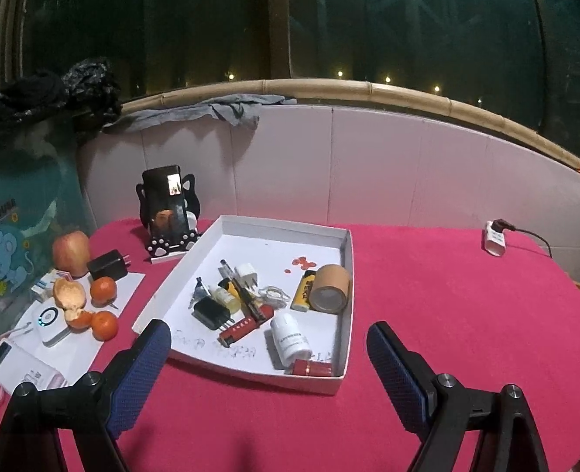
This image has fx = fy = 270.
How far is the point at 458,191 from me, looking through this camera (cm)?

54.9

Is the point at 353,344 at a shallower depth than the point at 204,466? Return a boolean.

False

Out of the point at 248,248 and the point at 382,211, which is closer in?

point at 248,248

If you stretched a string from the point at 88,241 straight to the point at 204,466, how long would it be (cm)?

43.2

